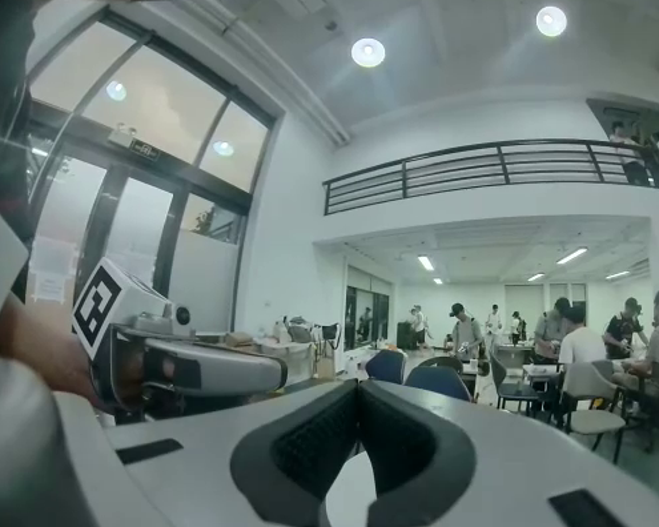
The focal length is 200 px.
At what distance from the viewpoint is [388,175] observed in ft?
11.74

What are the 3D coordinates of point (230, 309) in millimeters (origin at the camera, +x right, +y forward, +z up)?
(-1572, 3047, -699)

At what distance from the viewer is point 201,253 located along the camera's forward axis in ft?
9.28

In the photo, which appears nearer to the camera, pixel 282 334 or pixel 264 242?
pixel 282 334

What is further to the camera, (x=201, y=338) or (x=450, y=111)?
(x=450, y=111)

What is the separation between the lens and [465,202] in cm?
252.8

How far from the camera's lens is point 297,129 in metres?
3.97

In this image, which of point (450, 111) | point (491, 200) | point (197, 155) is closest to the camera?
point (491, 200)

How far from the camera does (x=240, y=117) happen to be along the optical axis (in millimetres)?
3355

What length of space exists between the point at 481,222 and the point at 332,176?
3381mm

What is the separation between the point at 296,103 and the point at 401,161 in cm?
269.6

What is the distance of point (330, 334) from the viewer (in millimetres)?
3122

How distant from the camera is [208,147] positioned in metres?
2.90

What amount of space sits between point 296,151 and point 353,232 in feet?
6.88

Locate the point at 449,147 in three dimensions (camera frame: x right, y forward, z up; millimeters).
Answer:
(2098, 3059, 2185)

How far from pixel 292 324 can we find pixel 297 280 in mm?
1012

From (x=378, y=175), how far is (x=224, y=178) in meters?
2.79

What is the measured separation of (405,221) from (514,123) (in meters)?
2.91

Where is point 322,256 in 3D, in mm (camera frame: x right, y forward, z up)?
(-146, 4385, 158)

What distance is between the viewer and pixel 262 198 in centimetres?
327.3

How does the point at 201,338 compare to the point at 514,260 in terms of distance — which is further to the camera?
the point at 514,260

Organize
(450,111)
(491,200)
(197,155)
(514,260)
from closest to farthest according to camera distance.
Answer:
(491,200)
(197,155)
(450,111)
(514,260)

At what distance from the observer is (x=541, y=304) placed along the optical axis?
461.1 centimetres
